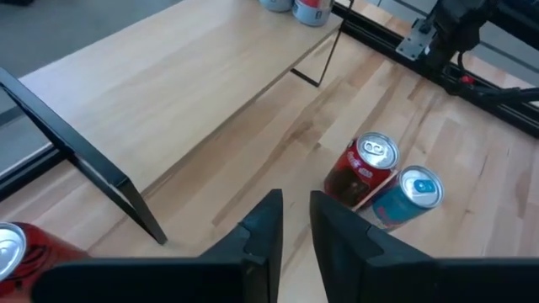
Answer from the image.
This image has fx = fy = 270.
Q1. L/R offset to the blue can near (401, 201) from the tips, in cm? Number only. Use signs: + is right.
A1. +13.4

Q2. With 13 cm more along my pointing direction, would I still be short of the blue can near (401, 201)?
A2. Yes.

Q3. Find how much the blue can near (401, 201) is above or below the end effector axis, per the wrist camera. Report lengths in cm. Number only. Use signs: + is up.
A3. -9.8

